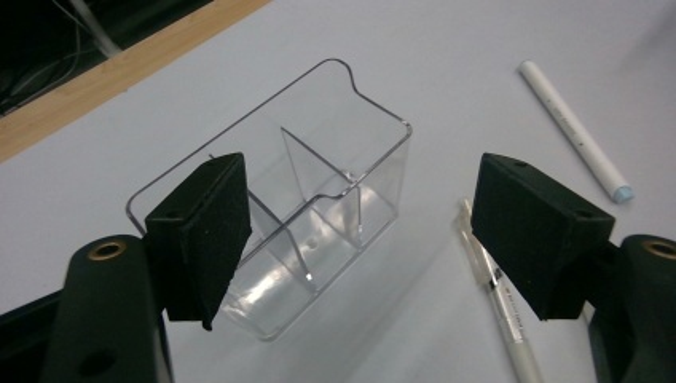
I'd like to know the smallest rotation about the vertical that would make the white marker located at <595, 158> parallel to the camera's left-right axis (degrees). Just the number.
79
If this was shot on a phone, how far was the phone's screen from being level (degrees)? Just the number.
34
